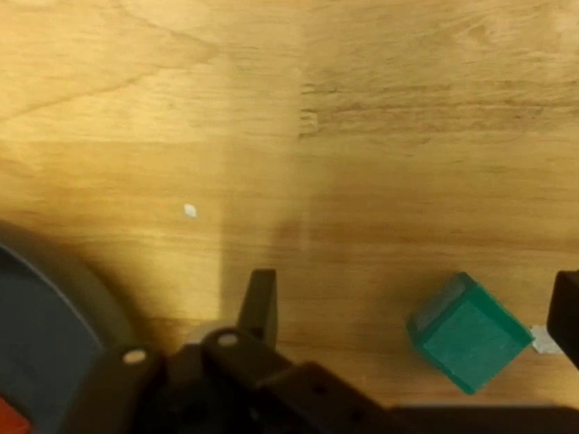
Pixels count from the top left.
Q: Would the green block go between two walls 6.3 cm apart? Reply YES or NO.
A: YES.
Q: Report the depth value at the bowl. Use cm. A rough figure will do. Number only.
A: 23
